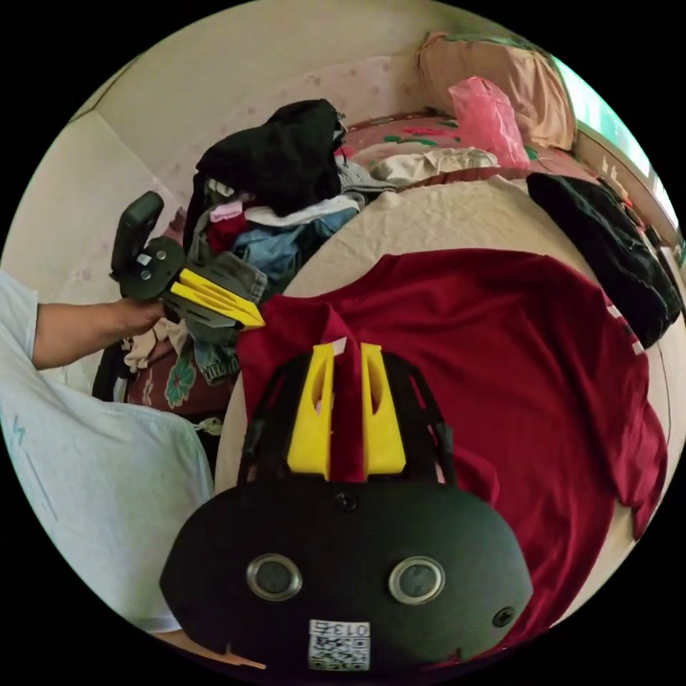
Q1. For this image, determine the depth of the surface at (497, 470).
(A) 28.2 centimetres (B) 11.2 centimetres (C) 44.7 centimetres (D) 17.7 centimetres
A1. (B) 11.2 centimetres

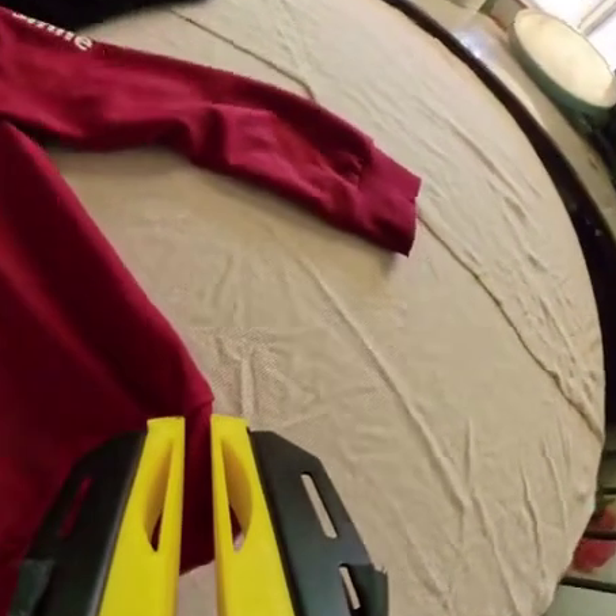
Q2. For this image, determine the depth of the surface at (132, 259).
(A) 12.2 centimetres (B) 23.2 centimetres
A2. (B) 23.2 centimetres

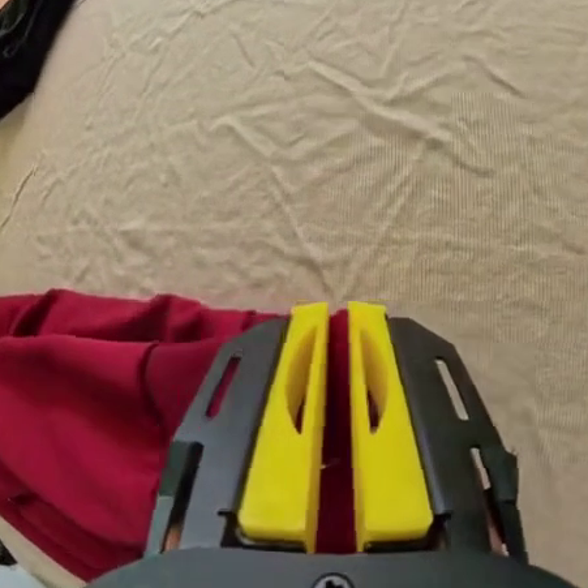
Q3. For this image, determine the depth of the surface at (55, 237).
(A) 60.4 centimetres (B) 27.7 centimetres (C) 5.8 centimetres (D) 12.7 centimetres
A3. (B) 27.7 centimetres

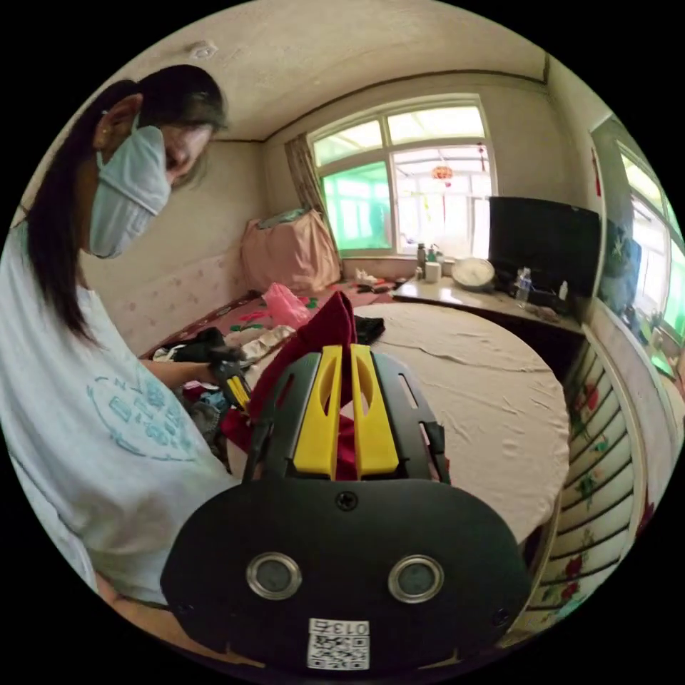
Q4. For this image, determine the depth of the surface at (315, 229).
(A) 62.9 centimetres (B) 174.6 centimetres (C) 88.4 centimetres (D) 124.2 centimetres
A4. (B) 174.6 centimetres

